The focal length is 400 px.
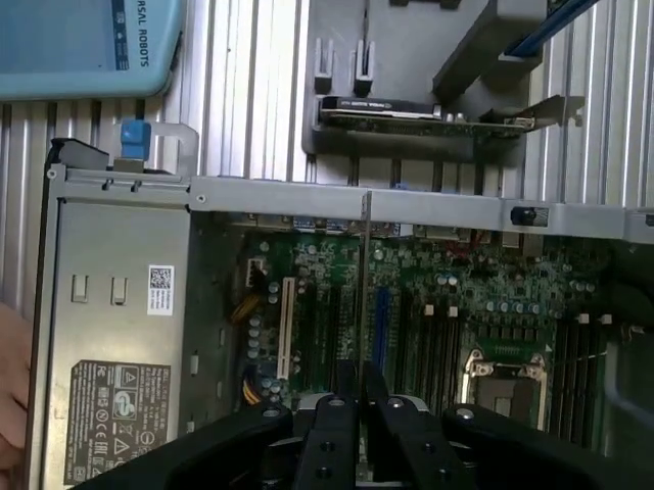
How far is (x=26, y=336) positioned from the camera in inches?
13.94

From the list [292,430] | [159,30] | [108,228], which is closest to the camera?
[292,430]

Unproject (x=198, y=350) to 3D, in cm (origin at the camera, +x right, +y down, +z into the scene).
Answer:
(-7.5, 6.0, 23.7)

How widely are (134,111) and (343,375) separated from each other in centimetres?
34.1

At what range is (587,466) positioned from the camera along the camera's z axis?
3.05 inches

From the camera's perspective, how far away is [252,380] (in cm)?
33.0

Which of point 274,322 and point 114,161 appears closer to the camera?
point 114,161

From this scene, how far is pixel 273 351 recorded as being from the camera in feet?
1.152

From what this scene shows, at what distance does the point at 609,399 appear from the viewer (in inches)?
13.98

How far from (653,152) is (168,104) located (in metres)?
0.466

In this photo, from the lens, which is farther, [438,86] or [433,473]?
[438,86]

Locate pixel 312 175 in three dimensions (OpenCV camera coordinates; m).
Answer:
(-0.013, -0.070, 0.375)

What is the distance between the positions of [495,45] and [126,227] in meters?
0.260

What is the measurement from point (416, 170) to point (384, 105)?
0.327 ft

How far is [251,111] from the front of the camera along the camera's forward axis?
14.66 inches

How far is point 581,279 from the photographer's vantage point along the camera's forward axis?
1.181ft

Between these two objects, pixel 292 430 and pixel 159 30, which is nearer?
pixel 292 430

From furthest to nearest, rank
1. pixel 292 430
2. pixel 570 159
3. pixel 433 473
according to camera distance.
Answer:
1. pixel 570 159
2. pixel 292 430
3. pixel 433 473

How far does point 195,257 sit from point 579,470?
18.9 cm

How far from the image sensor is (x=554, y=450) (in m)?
0.083

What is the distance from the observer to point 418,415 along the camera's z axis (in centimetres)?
10.1

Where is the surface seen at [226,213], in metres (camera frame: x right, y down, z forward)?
(-0.059, -0.021, 0.238)

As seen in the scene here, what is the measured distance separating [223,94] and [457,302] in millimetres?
285
